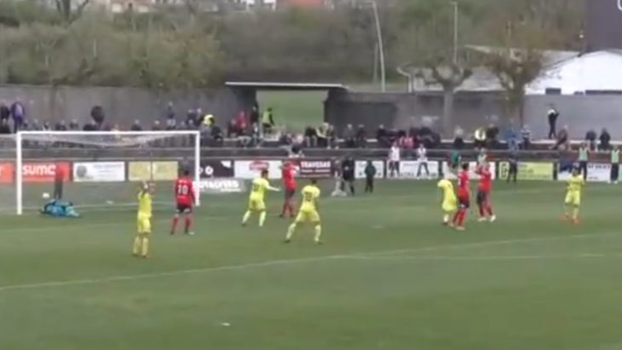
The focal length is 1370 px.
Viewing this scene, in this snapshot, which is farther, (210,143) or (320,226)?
(210,143)

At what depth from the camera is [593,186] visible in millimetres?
60368

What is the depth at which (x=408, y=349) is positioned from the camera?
17.9 m

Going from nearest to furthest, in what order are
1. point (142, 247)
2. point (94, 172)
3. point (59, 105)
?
point (142, 247) → point (94, 172) → point (59, 105)

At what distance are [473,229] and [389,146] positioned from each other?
25994mm

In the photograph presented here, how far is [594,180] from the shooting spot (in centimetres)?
6323

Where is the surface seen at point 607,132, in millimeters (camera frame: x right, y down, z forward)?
(14466, -2060, 67259)

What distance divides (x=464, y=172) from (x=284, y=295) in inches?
674

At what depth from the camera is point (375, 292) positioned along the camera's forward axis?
2412 cm

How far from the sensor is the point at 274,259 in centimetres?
3018

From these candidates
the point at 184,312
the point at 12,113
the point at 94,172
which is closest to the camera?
the point at 184,312

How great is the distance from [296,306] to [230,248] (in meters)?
10.1

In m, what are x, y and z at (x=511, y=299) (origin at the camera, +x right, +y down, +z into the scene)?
(3.39, 2.11, 23.31)

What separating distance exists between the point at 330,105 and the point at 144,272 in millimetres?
49414

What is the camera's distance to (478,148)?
6413cm

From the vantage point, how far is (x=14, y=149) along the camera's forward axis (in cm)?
4438

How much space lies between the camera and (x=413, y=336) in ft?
62.4

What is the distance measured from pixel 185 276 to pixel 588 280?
7739 mm

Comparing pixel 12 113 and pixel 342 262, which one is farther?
pixel 12 113

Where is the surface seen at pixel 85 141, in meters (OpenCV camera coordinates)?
(-7.69, -1.15, 46.65)

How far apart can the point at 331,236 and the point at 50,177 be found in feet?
41.8

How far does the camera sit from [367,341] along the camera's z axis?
1855 centimetres

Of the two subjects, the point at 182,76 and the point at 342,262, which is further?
the point at 182,76
